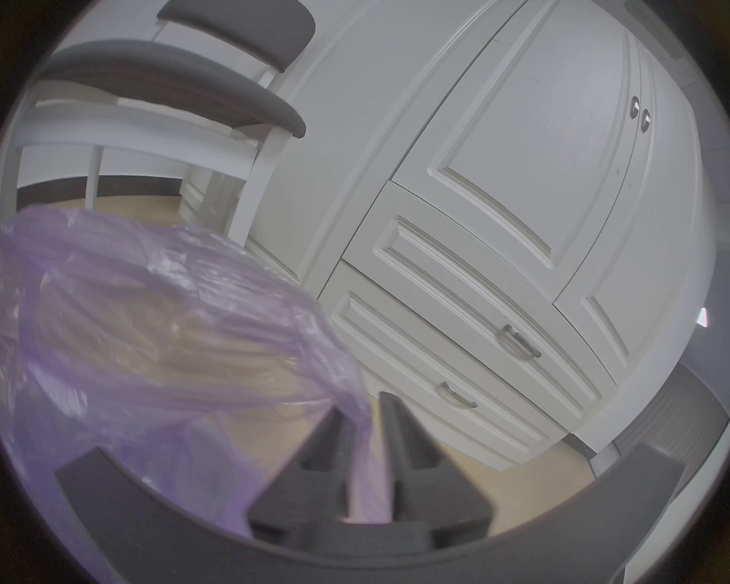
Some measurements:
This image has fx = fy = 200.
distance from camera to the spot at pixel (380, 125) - 31.9 centimeters
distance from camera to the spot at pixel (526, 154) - 25.0 centimeters
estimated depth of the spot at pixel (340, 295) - 43.6 centimeters
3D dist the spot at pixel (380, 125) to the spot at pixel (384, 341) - 45.3 centimeters
